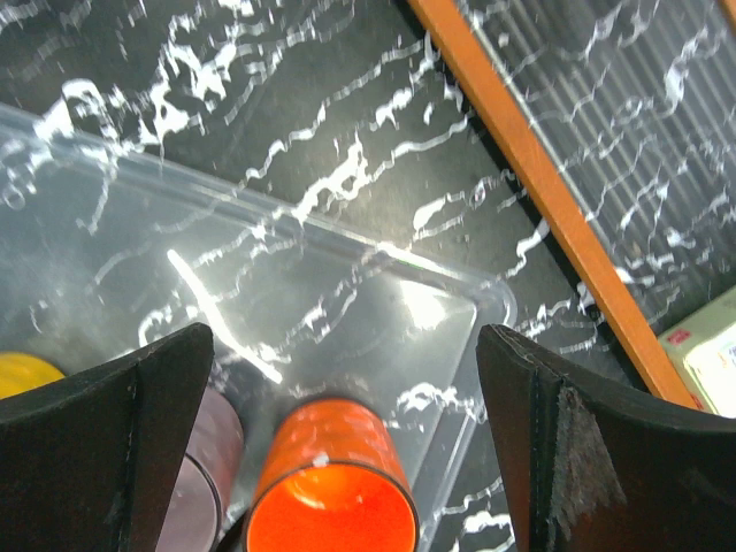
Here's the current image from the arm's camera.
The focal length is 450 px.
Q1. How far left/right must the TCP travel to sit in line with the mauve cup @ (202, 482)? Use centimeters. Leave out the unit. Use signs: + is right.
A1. -7

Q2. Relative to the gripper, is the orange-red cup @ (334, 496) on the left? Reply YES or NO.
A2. YES

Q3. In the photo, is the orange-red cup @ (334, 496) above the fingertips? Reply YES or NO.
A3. NO

